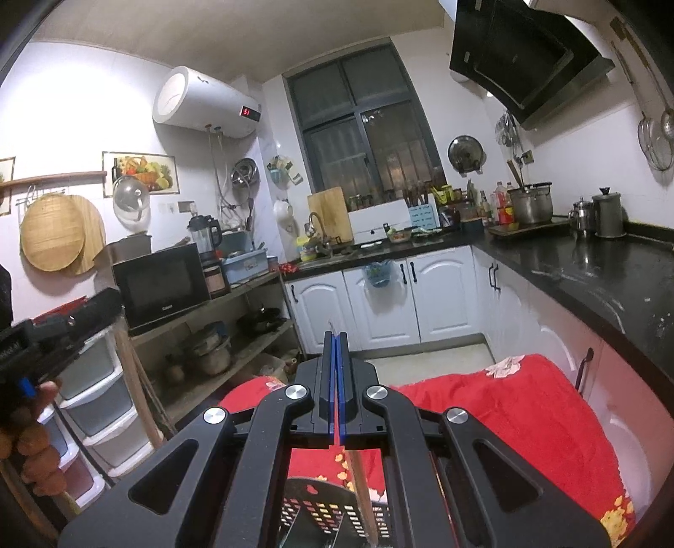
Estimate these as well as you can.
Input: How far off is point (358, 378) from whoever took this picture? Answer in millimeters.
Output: 90
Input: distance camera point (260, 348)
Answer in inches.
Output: 55.4
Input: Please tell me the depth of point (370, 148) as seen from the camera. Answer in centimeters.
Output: 205.9
